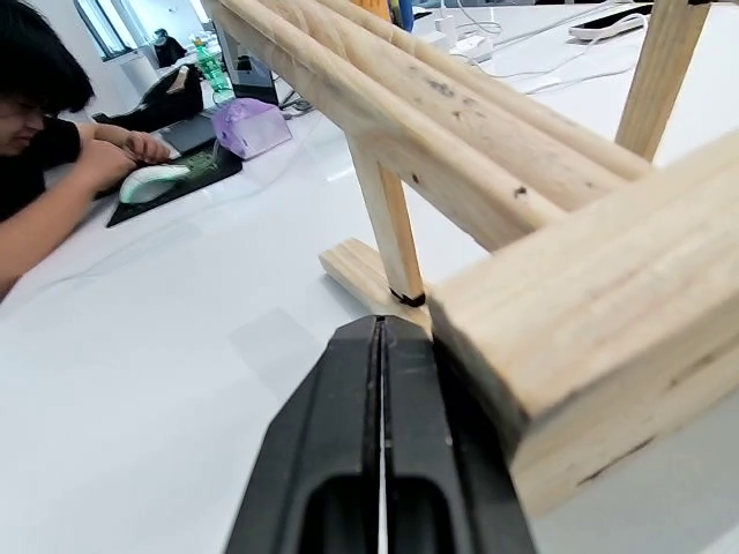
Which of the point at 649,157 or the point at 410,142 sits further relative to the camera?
the point at 649,157

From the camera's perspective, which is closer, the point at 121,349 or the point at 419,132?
the point at 419,132

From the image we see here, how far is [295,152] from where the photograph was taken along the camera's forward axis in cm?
57.4

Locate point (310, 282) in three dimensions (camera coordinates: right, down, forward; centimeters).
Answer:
(-5.8, -1.7, 30.2)

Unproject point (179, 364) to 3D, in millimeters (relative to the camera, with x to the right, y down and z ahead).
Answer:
(-153, 48, 271)

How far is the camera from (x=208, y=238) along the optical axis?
42.6cm

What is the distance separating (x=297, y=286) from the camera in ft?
0.993

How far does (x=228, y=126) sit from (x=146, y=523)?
603 mm

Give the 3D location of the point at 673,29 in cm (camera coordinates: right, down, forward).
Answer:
(11.5, -10.6, 13.2)

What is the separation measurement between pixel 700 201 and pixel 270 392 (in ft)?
0.721

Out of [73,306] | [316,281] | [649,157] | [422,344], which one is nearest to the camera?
[422,344]

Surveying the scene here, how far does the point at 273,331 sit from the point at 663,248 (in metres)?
0.245

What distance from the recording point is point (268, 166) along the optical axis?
563 mm

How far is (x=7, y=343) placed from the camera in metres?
0.373

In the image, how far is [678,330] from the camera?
2.38 inches

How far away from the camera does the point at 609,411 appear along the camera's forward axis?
7.4cm

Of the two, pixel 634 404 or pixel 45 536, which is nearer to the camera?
pixel 634 404

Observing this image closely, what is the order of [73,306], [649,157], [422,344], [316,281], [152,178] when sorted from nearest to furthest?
1. [422,344]
2. [649,157]
3. [316,281]
4. [73,306]
5. [152,178]

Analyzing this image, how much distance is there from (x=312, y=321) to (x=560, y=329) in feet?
0.721

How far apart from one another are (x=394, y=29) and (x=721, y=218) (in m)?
0.122

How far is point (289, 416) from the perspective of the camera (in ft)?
0.213

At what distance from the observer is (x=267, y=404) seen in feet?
0.721
